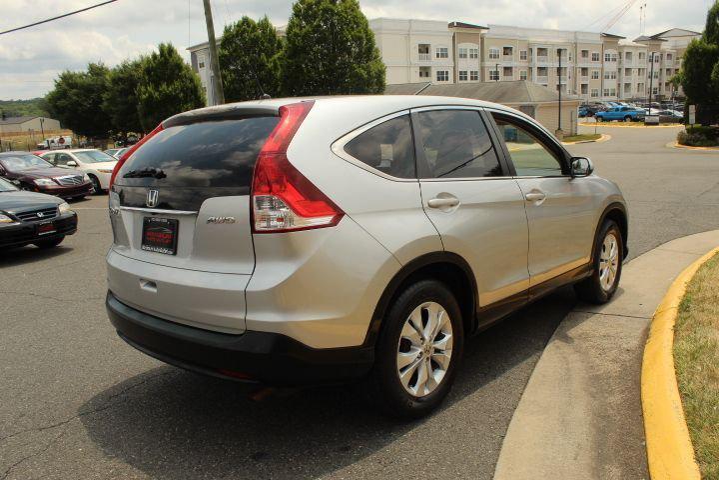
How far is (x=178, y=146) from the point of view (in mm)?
3348

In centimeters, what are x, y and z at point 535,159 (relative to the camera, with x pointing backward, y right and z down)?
(-457, 136, -62)

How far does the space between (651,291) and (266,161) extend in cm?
453

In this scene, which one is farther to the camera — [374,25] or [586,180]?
[374,25]

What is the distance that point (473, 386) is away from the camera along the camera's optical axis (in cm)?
387

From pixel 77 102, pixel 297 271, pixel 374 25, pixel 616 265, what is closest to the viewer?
pixel 297 271

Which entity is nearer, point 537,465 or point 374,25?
point 537,465

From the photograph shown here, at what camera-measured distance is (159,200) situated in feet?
10.5

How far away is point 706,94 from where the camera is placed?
31.0 m

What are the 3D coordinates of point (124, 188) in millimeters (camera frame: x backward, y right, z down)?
(-3516, -1396, -305)

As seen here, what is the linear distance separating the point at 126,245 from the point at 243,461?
1448 millimetres

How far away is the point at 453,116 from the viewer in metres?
3.88

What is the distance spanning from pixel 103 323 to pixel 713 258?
20.6ft

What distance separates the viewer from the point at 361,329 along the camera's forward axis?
2.97m

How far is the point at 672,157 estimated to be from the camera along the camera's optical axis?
23.2 metres

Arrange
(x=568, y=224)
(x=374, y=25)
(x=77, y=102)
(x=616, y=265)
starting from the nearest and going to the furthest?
(x=568, y=224)
(x=616, y=265)
(x=77, y=102)
(x=374, y=25)

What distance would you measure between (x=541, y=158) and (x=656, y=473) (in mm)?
2561

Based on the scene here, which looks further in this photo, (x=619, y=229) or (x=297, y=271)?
(x=619, y=229)

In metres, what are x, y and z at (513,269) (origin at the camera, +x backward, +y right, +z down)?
(-4.01, 1.05, 0.20)

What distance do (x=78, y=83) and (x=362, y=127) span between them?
59.5 meters

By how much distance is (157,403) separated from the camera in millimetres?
3764

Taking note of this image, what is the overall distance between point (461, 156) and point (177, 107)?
129 ft

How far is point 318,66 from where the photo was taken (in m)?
38.3
